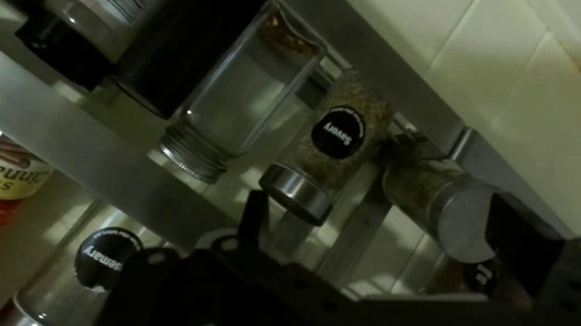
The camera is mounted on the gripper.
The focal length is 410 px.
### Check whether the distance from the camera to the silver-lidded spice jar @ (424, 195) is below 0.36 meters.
Yes

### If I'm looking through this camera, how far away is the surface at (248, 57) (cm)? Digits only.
22.6

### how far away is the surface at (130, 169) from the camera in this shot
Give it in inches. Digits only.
6.9

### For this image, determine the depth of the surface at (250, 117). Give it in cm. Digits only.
23.4

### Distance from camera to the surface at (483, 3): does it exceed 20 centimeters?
Yes

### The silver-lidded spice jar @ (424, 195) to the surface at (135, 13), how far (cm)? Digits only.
19.1

